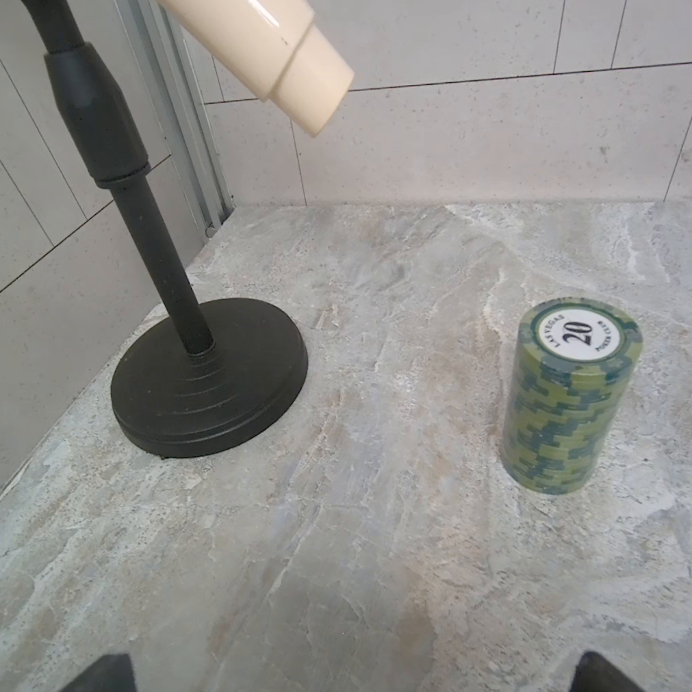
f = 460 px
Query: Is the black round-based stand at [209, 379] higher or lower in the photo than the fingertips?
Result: higher
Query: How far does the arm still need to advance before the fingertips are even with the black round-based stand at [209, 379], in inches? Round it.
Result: 7
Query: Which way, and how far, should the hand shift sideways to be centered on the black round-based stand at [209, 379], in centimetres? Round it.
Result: 8 to the left
